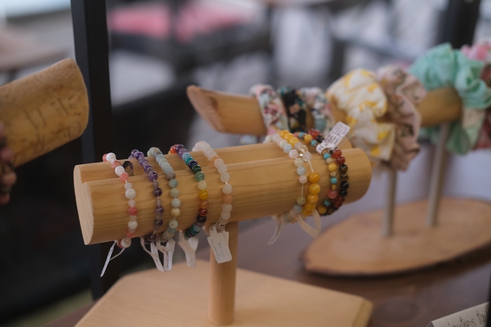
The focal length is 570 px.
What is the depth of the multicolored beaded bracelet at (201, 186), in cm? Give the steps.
Edge pixels: (180, 144), (196, 236)
Actual size ≈ 8.2 cm
Size in pixels = √((196 - 180)² + (236 - 144)²) = 93 px
Distance = focal length · actual size / size in pixels = 570 · 8.2 / 93 = 50.3 cm
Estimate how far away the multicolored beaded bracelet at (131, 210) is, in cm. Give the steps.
Edge pixels: (105, 154), (103, 276)
Actual size ≈ 10.2 cm
Size in pixels = √((105 - 103)² + (276 - 154)²) = 122 px
Distance = focal length · actual size / size in pixels = 570 · 10.2 / 122 = 47.7 cm
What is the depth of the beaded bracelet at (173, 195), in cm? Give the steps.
Edge pixels: (157, 147), (171, 237)
Actual size ≈ 7.8 cm
Size in pixels = √((171 - 157)² + (237 - 147)²) = 91 px
Distance = focal length · actual size / size in pixels = 570 · 7.8 / 91 = 48.9 cm
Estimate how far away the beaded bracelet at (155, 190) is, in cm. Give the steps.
Edge pixels: (137, 150), (152, 242)
Actual size ≈ 7.9 cm
Size in pixels = √((152 - 137)² + (242 - 150)²) = 93 px
Distance = focal length · actual size / size in pixels = 570 · 7.9 / 93 = 48.4 cm
